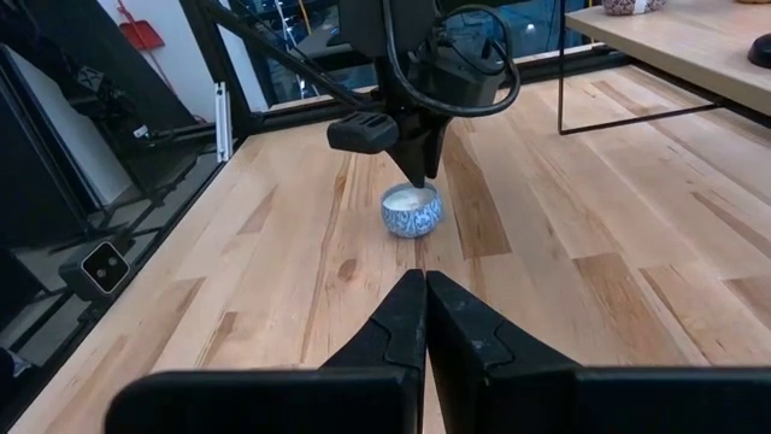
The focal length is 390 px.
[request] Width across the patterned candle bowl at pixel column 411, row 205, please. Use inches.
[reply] Best guess: 2.4 inches.
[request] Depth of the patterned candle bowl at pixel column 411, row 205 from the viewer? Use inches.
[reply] About 15.5 inches.
